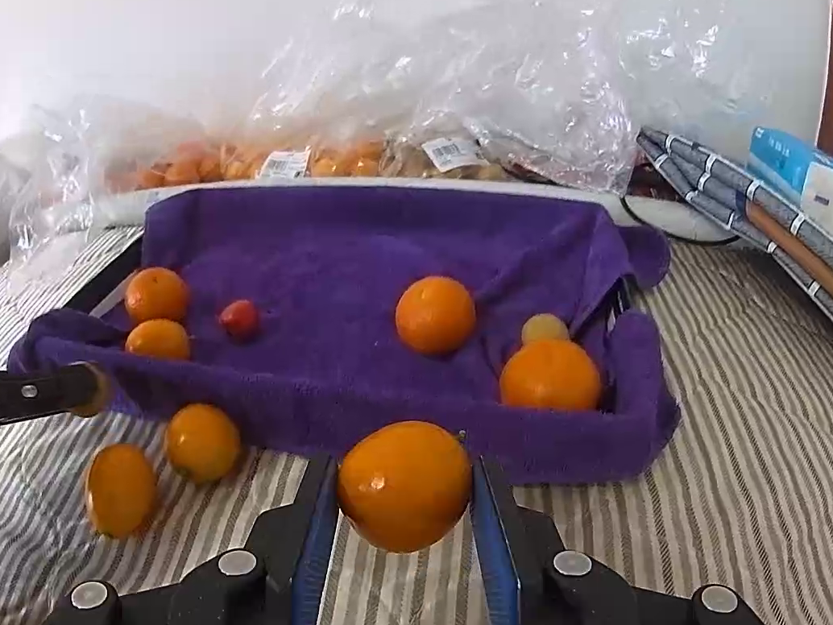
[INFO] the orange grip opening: 1.2 inches
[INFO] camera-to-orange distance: 4.1 inches
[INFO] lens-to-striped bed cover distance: 6.5 inches
